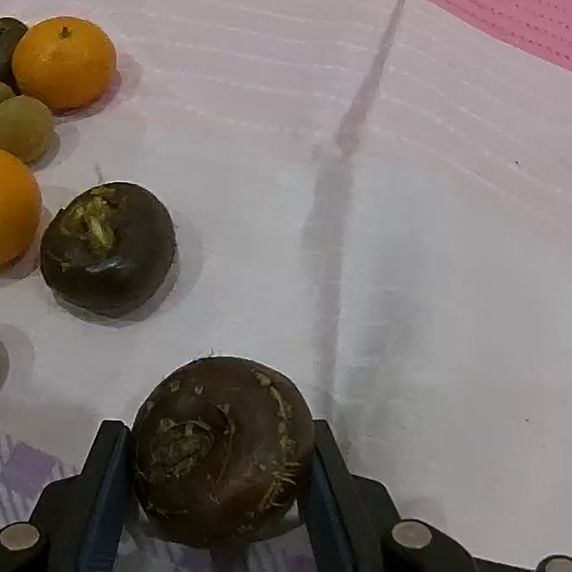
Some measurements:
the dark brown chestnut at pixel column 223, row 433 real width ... 4 centimeters
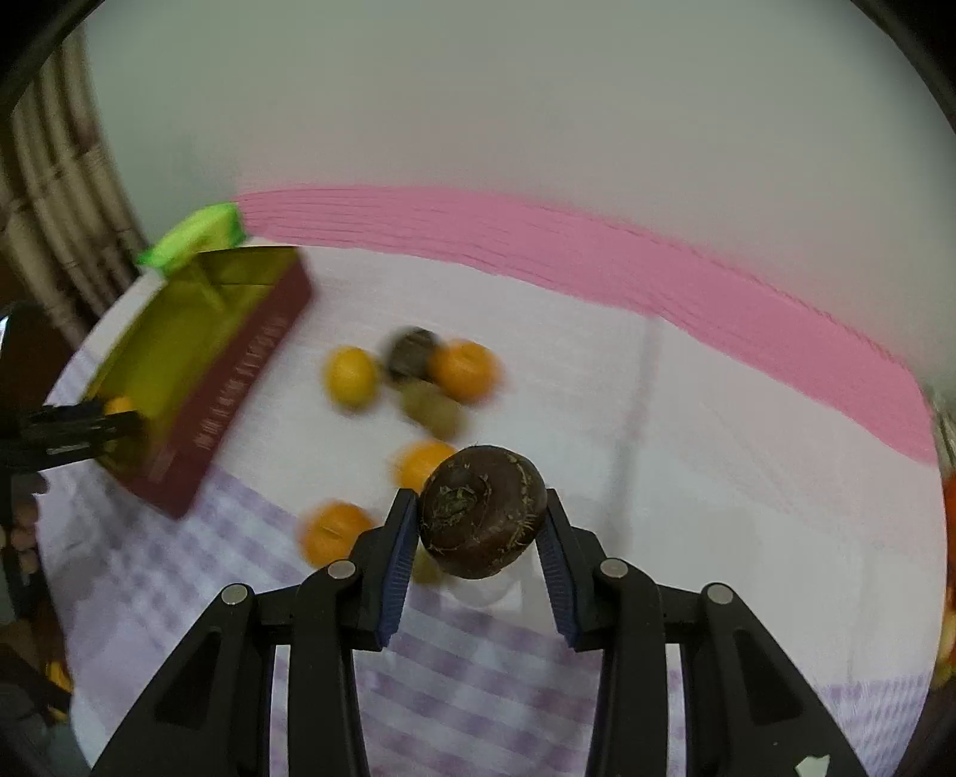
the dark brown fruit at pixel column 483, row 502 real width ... 4 centimeters
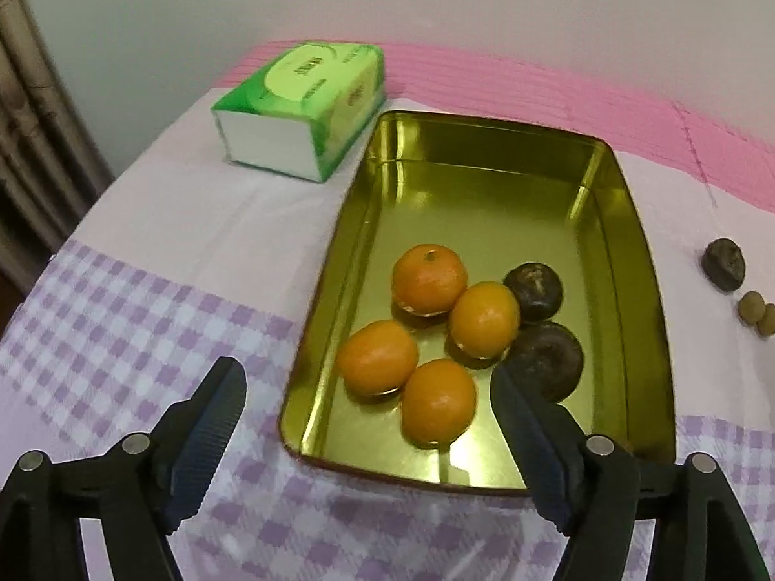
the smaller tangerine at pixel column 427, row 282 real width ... 4 centimeters
